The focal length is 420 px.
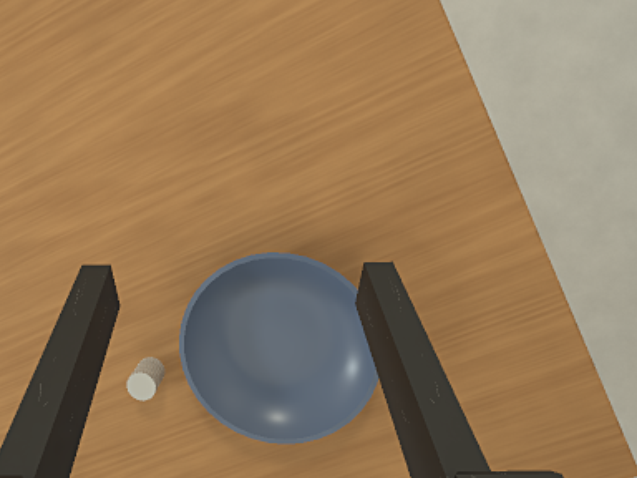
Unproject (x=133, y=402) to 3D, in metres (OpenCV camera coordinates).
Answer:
(-0.124, 0.108, 0.267)

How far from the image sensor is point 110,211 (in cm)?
23.8

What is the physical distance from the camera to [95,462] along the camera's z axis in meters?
0.275

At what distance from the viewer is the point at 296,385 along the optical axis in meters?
0.266

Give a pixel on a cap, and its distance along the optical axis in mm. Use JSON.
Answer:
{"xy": [145, 379], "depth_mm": 244}

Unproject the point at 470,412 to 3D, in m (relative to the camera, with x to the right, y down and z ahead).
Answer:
(0.084, 0.100, 0.282)

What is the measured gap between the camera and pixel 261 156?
238 millimetres

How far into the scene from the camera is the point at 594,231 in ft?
3.650

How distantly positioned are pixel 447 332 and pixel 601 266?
1.029 meters

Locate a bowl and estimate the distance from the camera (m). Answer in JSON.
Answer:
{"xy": [277, 349], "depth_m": 0.261}

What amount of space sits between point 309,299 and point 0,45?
9.54 inches

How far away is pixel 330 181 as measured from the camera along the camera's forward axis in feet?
0.802

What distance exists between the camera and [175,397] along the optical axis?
0.268 metres

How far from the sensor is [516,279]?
26.5 cm
